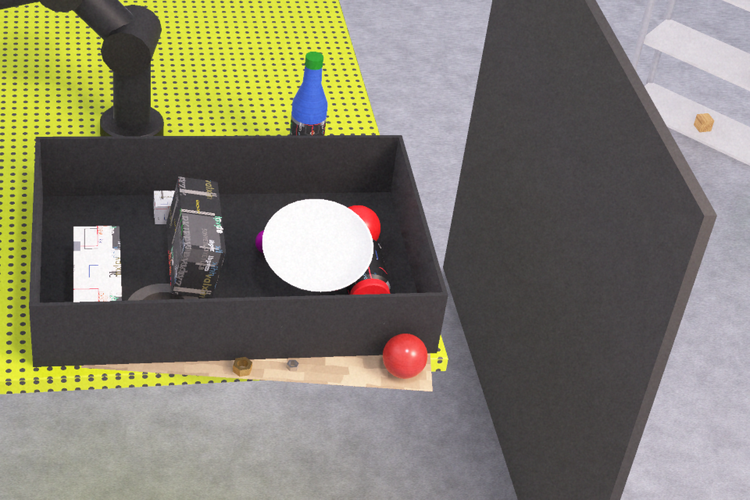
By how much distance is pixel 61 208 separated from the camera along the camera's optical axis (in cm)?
230.8

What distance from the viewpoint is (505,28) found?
2.936m

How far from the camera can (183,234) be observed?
210.2 cm

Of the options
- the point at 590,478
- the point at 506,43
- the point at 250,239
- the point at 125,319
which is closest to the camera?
the point at 125,319

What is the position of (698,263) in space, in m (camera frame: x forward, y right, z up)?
(2.092, 0.481, -0.020)

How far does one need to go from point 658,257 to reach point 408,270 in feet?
1.307

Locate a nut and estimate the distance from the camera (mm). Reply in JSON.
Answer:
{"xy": [242, 363], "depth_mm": 2080}

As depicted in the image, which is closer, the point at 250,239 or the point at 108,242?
the point at 108,242

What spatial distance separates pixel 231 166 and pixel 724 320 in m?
1.601

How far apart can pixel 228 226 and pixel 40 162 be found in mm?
319

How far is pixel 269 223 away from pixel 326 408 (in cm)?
100.1

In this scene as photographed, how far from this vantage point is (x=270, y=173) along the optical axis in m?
2.370

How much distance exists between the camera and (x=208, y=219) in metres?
2.144

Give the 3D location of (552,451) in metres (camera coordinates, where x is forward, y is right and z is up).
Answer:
(2.726, 0.344, -0.389)

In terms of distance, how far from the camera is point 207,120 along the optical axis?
100.22 inches

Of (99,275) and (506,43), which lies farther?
(506,43)

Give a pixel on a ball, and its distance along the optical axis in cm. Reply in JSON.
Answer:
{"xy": [405, 355], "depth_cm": 205.5}

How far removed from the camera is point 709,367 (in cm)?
333.4

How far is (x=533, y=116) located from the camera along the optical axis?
109.23 inches
